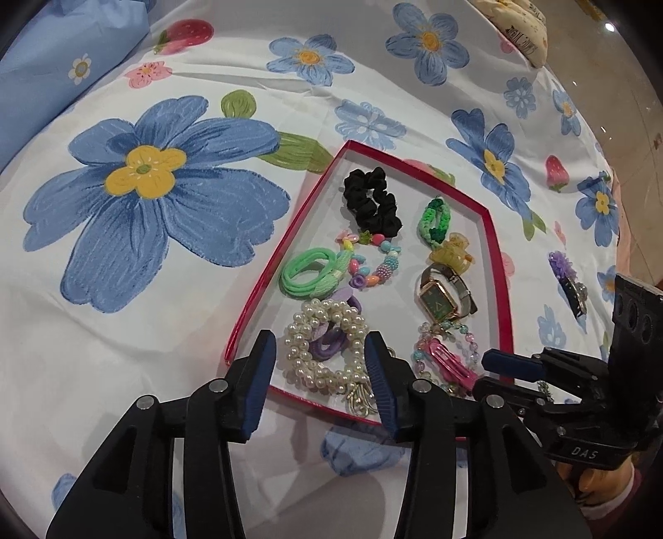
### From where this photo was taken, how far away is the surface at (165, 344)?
approx. 12.8cm

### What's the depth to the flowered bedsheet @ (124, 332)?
approx. 11.9cm

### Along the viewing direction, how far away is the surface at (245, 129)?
approx. 24.9cm

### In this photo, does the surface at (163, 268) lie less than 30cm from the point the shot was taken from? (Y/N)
Y

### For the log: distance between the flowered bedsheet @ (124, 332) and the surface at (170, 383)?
approx. 4.3cm

